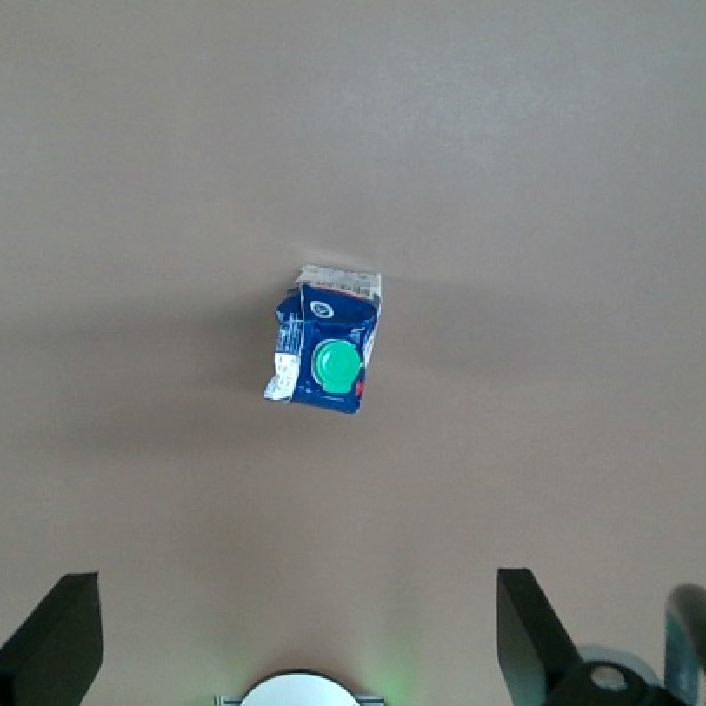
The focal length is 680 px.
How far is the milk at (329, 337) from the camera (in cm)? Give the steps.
True size ~ 6.6 cm
Endpoints: (279, 328), (373, 345)
Size in the image = sqrt((373 - 279)**2 + (345 - 328)**2) = 96 px
Depth = focal length * true size / size in the image = 680 * 6.6 / 96 = 46.8 cm
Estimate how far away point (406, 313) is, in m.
0.642
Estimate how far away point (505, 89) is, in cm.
59.6
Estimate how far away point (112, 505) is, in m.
0.693
